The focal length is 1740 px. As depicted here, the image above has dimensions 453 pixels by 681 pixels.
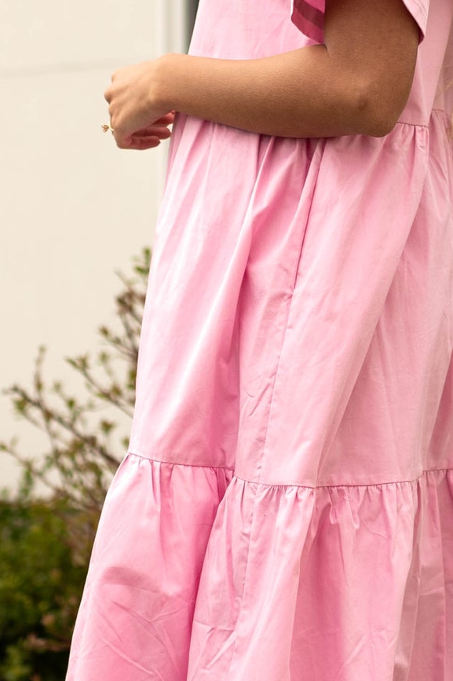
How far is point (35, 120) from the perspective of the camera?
19.0 feet

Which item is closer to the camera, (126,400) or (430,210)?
(430,210)

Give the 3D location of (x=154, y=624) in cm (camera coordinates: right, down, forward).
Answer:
(-7, 27, 171)

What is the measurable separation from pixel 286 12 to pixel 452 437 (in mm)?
482

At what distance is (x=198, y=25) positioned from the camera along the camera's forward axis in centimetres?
187

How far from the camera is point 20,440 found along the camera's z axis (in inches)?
221

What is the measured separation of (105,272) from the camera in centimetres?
557

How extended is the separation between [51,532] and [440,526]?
6.94ft

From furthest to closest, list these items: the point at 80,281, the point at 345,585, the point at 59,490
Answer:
the point at 80,281
the point at 59,490
the point at 345,585

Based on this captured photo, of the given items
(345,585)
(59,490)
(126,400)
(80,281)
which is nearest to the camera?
(345,585)

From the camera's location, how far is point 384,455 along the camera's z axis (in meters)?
1.73

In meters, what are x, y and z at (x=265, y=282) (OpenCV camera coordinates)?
(0.04, -0.06, 1.70)

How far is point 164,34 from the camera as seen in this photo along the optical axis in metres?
5.34

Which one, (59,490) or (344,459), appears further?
(59,490)

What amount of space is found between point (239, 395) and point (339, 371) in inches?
4.5

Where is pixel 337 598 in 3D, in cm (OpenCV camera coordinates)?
(11, 25, 169)

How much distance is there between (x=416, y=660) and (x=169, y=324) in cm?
44

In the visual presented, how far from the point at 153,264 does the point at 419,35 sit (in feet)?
1.27

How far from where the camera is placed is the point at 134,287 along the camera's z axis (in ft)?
17.7

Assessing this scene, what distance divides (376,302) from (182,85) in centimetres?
30

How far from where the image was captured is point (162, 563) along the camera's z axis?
5.60ft

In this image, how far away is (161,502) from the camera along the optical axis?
5.64ft

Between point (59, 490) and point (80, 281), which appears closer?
point (59, 490)
